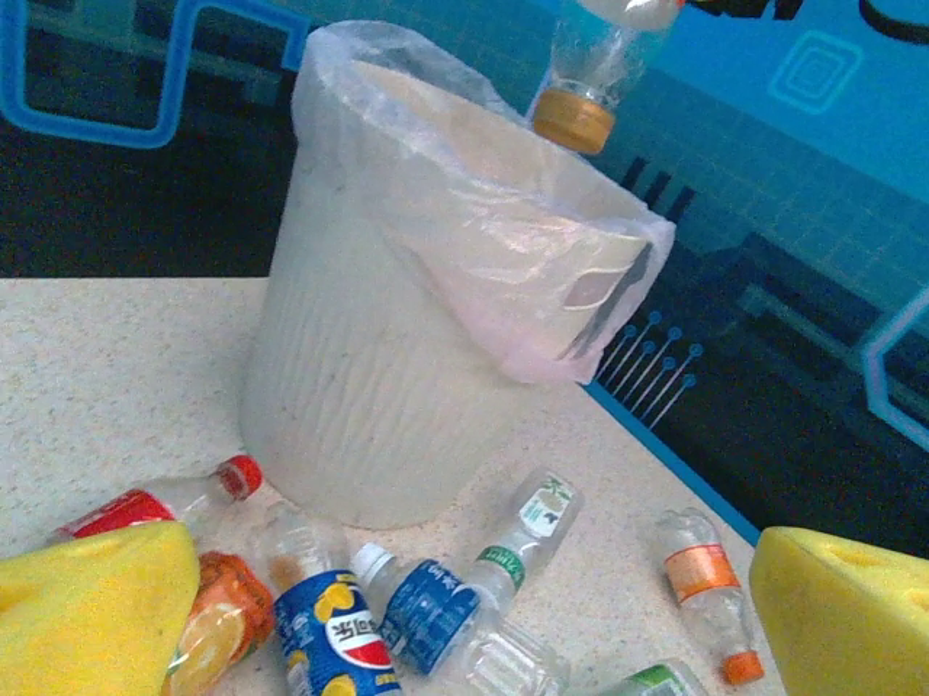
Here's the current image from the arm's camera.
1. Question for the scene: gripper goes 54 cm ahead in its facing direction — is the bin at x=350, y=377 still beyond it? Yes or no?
no
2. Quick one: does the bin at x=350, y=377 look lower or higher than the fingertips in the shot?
higher
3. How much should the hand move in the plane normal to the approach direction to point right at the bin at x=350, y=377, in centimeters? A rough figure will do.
8 cm to the left, 12 cm down
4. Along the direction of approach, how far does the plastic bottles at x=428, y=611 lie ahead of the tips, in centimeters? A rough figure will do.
~18 cm
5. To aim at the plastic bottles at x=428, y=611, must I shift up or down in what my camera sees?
down
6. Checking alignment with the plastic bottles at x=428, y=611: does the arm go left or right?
left
